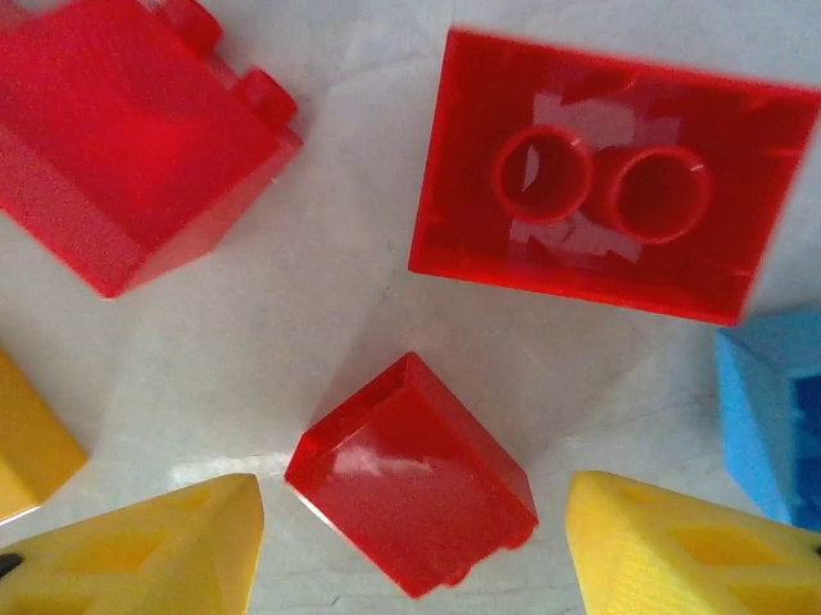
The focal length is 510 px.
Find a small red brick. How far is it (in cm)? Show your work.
Position in the image: (411, 481)
Opposite edges: (340, 405), (482, 560)
Span in pixels = √((482 - 340)² + (560 - 405)²) = 210 px
Real span ≈ 4.1 cm
Distance = focal length · real span / span in pixels = 510 · 4.1 / 210 = 10.0 cm
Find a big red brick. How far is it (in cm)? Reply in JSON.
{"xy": [130, 130], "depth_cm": 6.7}
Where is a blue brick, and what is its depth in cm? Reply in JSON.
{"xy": [770, 423], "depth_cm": 7.8}
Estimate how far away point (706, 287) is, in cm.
7.5
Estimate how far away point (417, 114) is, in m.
0.09
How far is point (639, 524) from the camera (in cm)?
6.9
